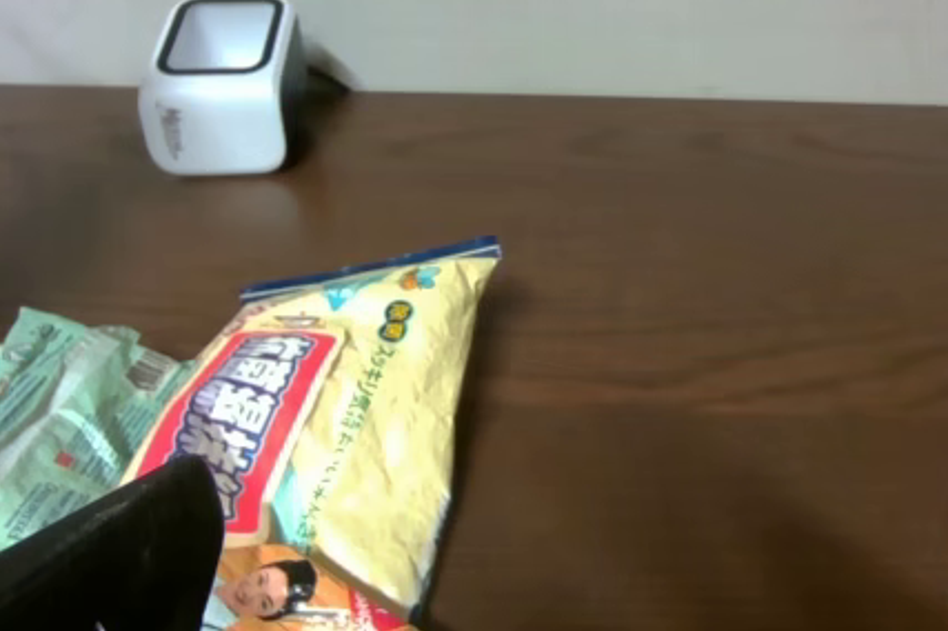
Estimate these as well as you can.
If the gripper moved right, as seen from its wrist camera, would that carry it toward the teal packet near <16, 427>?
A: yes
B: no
B

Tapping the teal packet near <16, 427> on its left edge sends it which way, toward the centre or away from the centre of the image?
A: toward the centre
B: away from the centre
A

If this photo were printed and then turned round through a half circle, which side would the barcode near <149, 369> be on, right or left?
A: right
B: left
A

